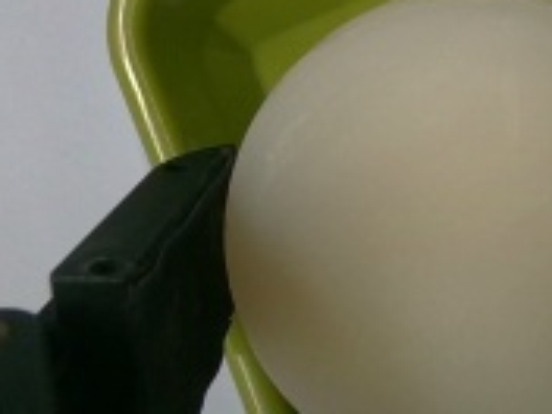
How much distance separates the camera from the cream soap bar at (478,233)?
6.6 centimeters

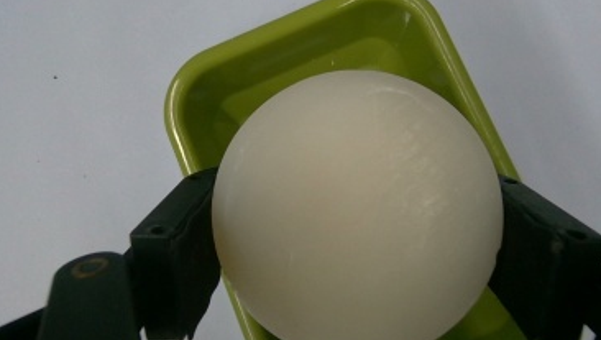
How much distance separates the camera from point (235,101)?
13.2 centimeters

